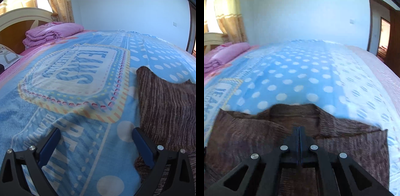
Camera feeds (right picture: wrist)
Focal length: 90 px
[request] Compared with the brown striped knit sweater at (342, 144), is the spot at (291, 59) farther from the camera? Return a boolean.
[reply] true
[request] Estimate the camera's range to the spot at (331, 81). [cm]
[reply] 28.8 centimeters
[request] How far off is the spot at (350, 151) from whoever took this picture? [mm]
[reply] 128 millimeters
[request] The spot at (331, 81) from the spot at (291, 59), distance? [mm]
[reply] 252 millimeters
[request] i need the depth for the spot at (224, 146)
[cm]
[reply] 13.2 centimeters
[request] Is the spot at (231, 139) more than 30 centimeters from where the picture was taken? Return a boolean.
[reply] false
